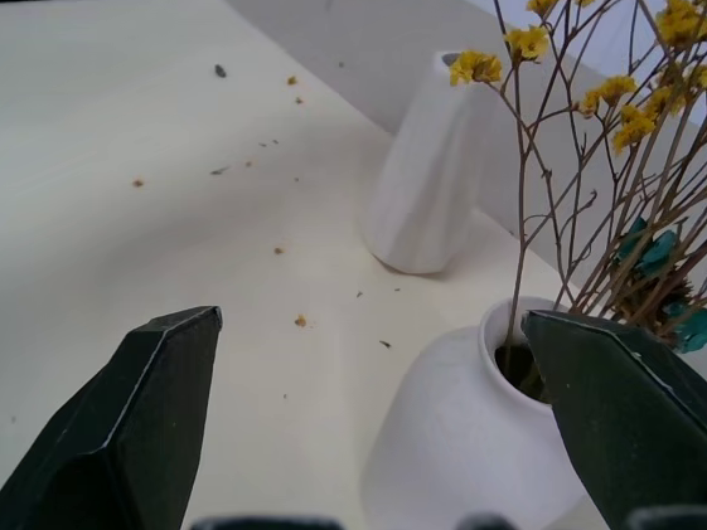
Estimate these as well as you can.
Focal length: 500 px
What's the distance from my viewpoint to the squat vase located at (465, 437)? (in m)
0.178 metres
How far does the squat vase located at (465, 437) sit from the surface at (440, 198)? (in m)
0.190 metres
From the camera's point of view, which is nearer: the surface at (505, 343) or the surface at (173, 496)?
the surface at (173, 496)
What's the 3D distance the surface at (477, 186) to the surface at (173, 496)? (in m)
0.306 metres
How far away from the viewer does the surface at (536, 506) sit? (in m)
0.177 metres
